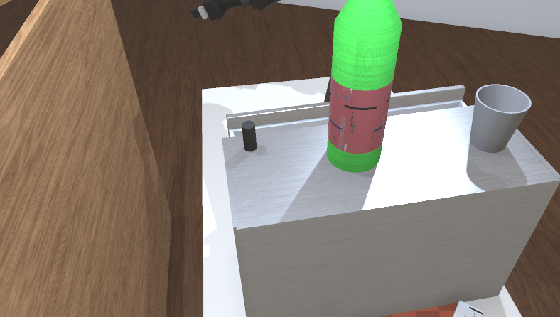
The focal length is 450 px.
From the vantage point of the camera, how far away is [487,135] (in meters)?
0.723

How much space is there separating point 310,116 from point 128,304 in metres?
0.688

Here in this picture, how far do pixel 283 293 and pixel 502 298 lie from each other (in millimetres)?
465

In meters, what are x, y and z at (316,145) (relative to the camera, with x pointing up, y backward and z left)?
(0.023, -0.771, -0.062)

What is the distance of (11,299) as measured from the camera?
604 millimetres

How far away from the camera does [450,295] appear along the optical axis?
0.880 meters

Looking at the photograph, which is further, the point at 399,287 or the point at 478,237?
the point at 399,287

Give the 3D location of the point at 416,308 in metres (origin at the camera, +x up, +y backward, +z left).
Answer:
(-0.295, -0.892, -0.267)

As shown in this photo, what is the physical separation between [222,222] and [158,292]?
1.925 feet

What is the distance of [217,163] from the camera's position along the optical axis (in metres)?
1.230

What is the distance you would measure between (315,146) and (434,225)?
0.752 ft

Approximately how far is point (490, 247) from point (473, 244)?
40 mm

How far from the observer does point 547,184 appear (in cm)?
69.8

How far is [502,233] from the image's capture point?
76.7 cm

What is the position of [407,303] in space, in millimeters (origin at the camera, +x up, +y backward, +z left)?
(-277, -871, -244)

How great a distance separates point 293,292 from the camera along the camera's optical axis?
0.775 m

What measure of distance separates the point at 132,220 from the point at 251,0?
0.690 metres

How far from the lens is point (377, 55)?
1.904ft

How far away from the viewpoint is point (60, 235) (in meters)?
0.778
